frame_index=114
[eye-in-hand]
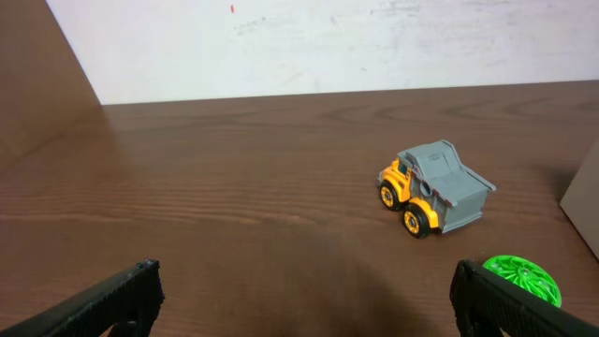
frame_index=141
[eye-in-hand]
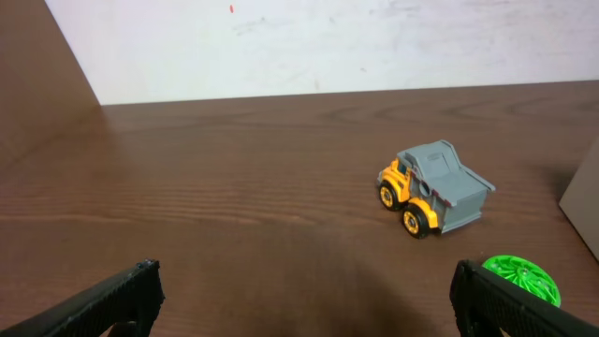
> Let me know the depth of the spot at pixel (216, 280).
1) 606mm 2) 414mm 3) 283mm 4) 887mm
3)
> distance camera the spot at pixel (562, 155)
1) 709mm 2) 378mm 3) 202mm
2)
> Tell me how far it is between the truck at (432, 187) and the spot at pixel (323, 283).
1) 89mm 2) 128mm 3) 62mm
2)
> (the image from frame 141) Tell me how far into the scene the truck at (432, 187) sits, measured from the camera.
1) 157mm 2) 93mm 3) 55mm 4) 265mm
4)
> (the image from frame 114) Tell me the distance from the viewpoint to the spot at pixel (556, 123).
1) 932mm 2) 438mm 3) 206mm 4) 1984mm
2)
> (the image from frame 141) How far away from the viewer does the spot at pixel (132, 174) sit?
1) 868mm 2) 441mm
2)
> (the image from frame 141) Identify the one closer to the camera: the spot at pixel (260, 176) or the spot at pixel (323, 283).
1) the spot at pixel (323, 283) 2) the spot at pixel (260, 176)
1)
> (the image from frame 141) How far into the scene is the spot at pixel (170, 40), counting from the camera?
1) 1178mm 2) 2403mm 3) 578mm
3)
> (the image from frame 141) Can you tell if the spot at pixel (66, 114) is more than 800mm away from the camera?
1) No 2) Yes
1)
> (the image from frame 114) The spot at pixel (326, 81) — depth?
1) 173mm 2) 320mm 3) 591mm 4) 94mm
3)
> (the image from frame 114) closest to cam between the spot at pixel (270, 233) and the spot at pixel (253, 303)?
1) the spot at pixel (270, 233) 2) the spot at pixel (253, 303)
2)
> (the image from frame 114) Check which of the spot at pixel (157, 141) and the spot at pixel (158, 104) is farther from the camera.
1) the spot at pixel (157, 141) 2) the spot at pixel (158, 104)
2)
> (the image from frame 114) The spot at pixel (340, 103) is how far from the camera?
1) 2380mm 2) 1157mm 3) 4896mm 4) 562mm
4)
